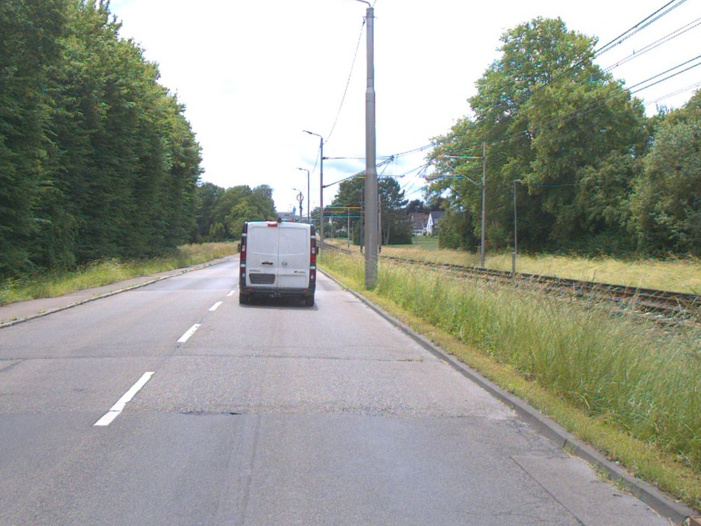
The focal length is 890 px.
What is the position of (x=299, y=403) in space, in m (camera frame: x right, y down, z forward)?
(-0.49, 1.30, 8.69)

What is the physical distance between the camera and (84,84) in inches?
1503

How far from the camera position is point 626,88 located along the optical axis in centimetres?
6035

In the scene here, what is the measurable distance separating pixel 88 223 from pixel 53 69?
361 inches

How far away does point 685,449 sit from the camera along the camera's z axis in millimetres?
6461

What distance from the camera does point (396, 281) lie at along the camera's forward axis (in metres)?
24.6

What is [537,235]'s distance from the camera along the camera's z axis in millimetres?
80142

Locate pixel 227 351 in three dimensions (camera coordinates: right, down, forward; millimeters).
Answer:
(-1711, 1175, 12357)

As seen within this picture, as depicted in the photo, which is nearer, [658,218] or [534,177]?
[658,218]

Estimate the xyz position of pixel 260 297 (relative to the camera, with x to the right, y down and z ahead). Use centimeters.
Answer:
(-212, 76, 2084)

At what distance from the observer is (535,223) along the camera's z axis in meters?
70.7

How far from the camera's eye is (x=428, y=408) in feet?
28.2

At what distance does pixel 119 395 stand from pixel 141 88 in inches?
1712

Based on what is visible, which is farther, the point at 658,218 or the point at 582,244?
the point at 582,244

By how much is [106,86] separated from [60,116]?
26.1ft

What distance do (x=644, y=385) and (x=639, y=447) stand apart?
4.21 ft

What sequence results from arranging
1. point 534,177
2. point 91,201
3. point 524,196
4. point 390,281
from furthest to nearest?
point 524,196 → point 534,177 → point 91,201 → point 390,281

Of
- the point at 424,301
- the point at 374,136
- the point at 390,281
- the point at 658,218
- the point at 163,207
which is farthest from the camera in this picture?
the point at 163,207

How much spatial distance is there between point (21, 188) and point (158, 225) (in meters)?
31.5

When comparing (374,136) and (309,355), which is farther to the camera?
(374,136)

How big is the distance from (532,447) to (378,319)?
11.6 meters

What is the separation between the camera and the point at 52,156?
35576mm

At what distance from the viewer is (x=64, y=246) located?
37.5 meters
